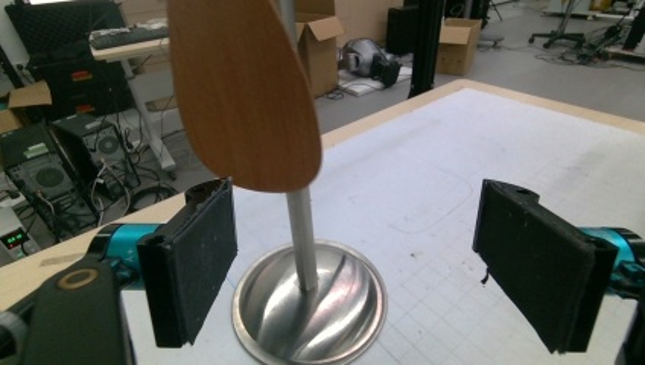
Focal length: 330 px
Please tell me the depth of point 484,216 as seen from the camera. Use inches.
Around 3.8 in.
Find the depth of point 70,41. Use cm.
Around 215.4 cm.
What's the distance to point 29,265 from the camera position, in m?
Around 0.364 m.
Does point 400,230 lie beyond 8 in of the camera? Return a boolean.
True
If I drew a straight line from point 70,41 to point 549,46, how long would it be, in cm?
Around 407.8 cm.
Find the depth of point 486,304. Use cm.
Around 29.9 cm.
